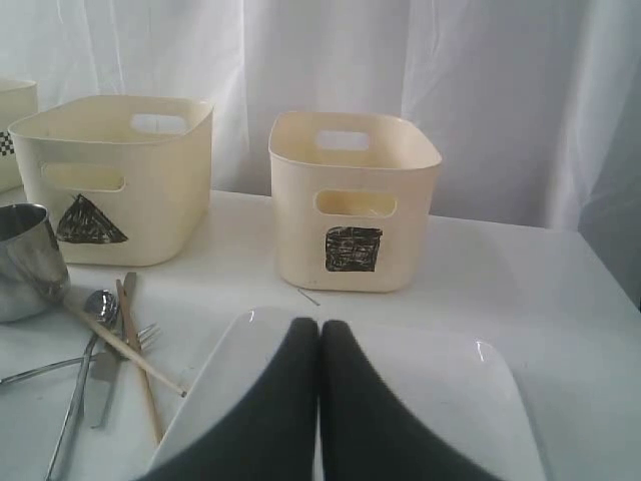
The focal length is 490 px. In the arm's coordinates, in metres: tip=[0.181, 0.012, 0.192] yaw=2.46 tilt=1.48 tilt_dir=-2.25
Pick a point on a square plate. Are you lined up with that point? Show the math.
Square plate: at (471, 402)
Going straight down, the gripper lands: below the picture
Offset right in the picture ≈ 0.127 m
Offset up in the picture ≈ 0.201 m
Picture right, in the arm's axes = (cos(yaw), sin(yaw)) = (cos(2.46), sin(2.46)) = (-0.777, 0.630)
Picture up, in the arm's axes = (-sin(yaw), cos(yaw)) = (-0.630, -0.777)
Move = offset right × picture right + offset up × picture up = 0.127 × (-0.777, 0.630) + 0.201 × (-0.630, -0.777) = (-0.225, -0.076) m
New position = tip + move = (0.181, 0.012) + (-0.225, -0.076) = (-0.044, -0.064) m
Length of the move = √((-0.225)² + (-0.076)²) = 0.237 m
Lined up (within 0.02 m)? 0.237 ≥ 0.02, so no
